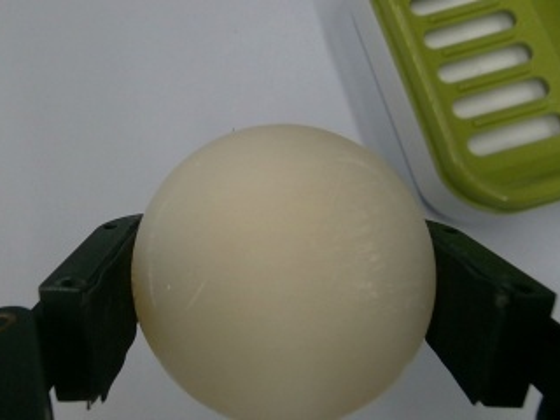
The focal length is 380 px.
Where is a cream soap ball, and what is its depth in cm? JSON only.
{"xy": [284, 258], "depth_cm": 7.1}
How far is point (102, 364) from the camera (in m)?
0.068
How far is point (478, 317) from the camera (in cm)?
6.8
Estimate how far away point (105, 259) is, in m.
0.073
